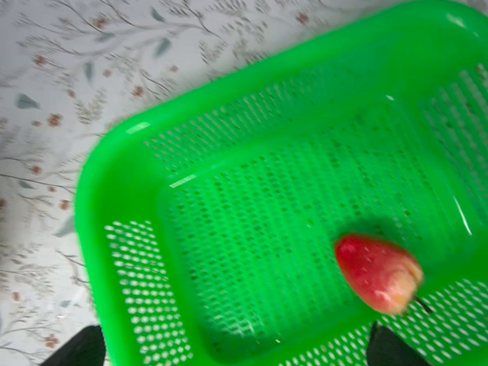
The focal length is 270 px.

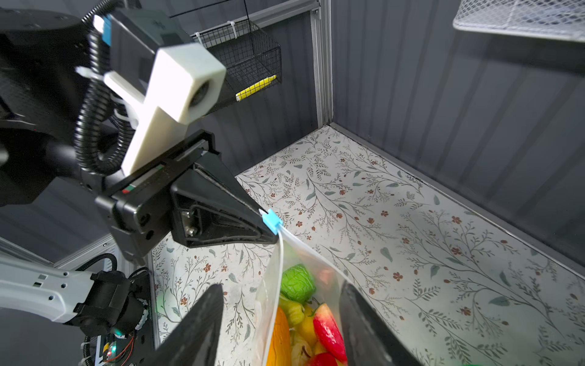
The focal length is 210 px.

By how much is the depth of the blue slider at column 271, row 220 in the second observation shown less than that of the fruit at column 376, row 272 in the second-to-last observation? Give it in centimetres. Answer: 9.7 centimetres
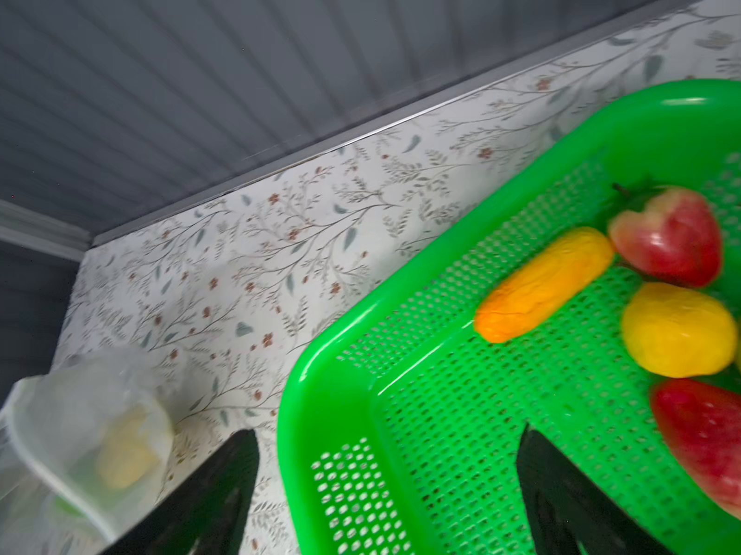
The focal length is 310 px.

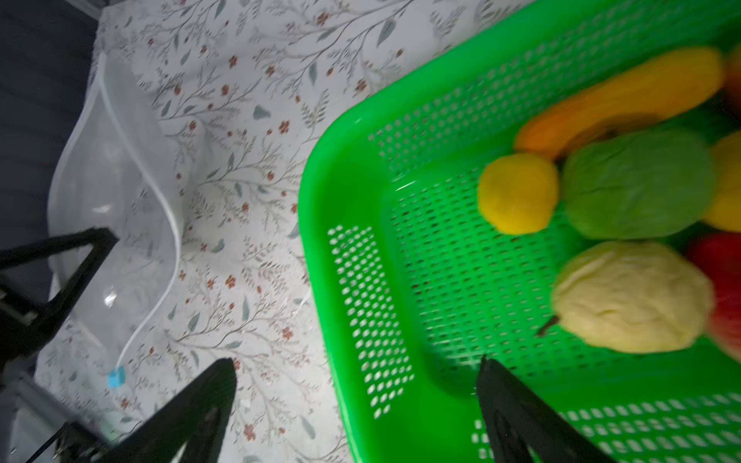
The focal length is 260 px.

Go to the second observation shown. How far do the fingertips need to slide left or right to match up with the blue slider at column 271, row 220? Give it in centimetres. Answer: Left 0.6 centimetres
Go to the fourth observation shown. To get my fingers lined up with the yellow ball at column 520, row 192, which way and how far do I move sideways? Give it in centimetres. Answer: Right 11.5 centimetres
